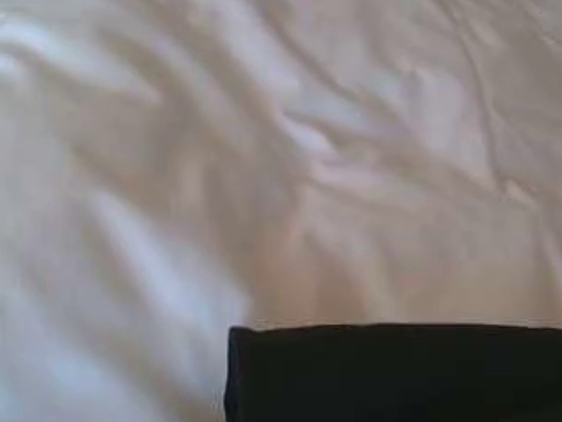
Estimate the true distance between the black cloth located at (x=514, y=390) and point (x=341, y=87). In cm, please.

Just about 24 cm.

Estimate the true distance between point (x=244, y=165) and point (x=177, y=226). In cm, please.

Just about 7 cm.

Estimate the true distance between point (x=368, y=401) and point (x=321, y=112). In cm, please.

Just about 22 cm.

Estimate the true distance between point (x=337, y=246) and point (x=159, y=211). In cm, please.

Just about 8 cm.

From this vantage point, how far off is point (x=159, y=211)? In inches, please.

12 in from the camera.

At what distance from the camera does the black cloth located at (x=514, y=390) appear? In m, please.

0.26 m, roughly.

